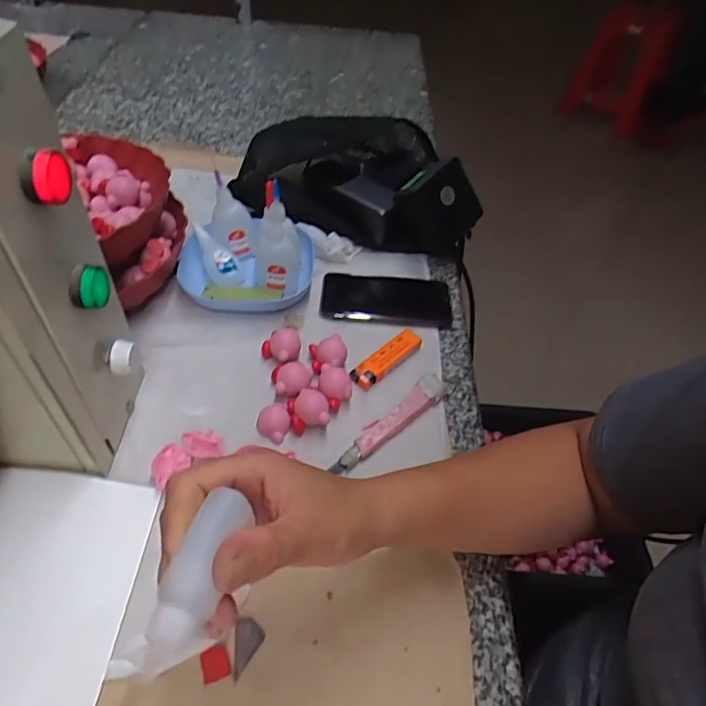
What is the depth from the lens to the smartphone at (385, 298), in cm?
55.2
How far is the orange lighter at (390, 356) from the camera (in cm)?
49.3
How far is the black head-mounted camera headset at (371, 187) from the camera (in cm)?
65.0
